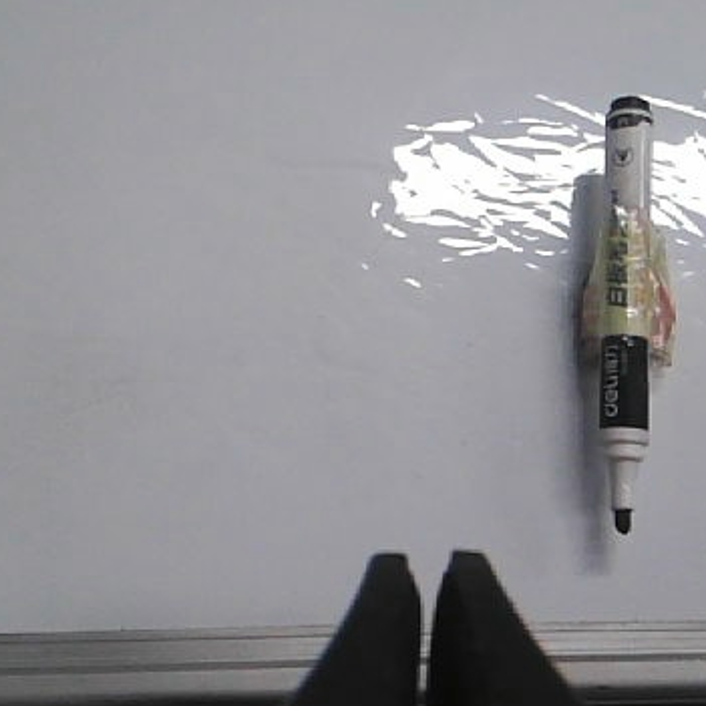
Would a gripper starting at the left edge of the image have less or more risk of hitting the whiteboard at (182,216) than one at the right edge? more
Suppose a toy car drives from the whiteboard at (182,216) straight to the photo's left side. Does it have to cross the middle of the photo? no
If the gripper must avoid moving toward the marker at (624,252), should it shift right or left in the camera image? left
